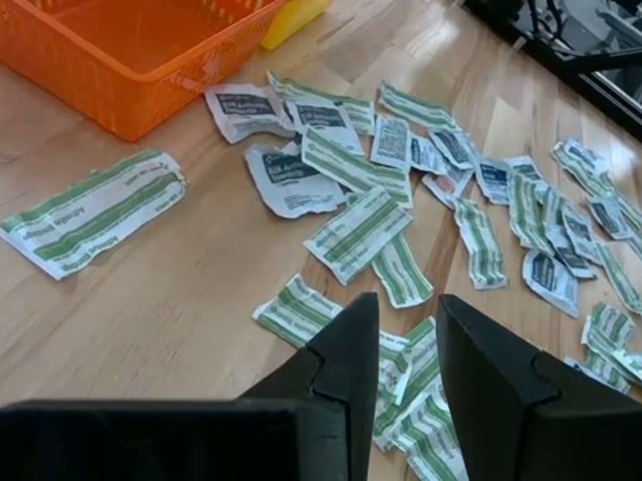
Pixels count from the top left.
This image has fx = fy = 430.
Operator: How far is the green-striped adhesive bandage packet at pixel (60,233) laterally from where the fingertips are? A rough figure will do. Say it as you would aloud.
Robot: left: fifteen centimetres
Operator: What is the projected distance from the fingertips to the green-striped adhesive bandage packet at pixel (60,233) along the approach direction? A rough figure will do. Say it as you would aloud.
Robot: nine centimetres
